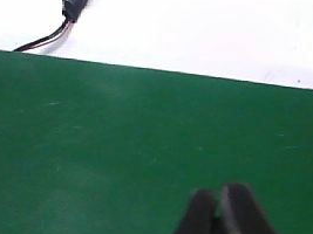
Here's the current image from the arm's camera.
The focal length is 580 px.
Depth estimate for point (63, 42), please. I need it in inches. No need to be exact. 19
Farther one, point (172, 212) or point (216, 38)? point (216, 38)
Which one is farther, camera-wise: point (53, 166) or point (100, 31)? point (100, 31)
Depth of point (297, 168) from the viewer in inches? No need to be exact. 13
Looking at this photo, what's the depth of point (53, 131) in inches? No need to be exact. 14
